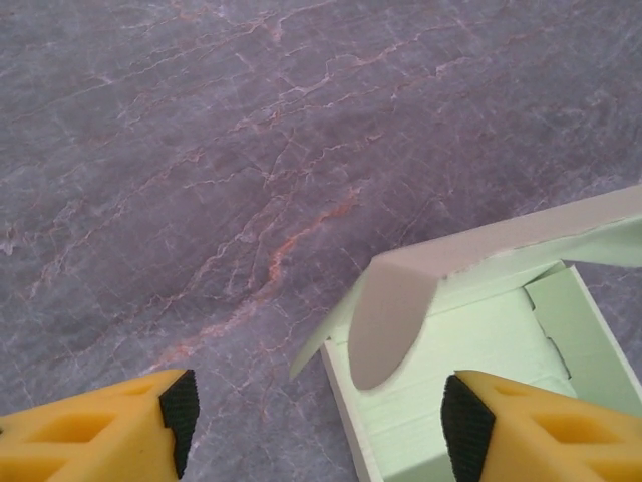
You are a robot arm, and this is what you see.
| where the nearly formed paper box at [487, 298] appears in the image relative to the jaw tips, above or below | above |
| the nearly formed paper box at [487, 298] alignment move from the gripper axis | 10.9 centimeters right, then 7.4 centimeters down |
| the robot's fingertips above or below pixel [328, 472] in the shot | above |
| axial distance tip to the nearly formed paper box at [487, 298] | 14.9 centimeters |
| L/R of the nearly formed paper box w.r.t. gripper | right |
